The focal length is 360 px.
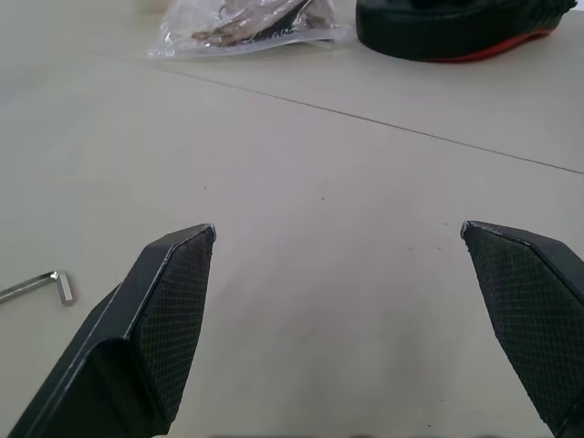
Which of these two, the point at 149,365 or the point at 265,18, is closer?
the point at 149,365

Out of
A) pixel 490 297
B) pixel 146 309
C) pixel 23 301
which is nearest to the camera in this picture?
pixel 146 309

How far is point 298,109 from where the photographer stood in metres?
0.308

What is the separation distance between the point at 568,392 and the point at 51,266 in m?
0.212

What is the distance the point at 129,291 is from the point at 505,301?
0.081 m

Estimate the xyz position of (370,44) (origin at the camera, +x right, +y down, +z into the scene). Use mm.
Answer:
(89, -188, 387)

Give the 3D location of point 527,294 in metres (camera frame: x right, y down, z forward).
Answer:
(0.049, 0.016, 0.073)

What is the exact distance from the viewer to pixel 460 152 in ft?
0.828

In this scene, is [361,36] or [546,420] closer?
[546,420]

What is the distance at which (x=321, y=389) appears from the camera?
0.389 ft

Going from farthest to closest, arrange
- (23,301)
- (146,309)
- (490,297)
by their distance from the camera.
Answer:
(23,301)
(490,297)
(146,309)

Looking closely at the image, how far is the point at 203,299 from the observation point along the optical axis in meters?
0.089

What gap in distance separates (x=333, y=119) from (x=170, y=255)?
0.247m

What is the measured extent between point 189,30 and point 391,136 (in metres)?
0.267

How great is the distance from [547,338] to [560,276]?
0.042 ft

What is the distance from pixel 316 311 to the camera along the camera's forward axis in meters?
0.139

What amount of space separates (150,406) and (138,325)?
18mm

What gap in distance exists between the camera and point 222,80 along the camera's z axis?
0.350 m

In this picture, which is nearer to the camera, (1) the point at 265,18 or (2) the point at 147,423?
(2) the point at 147,423

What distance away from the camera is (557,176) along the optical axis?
0.229 m

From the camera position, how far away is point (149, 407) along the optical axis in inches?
2.55

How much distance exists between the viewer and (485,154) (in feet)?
0.821

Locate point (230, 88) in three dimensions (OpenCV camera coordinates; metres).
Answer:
(-0.054, -0.122, 0.340)
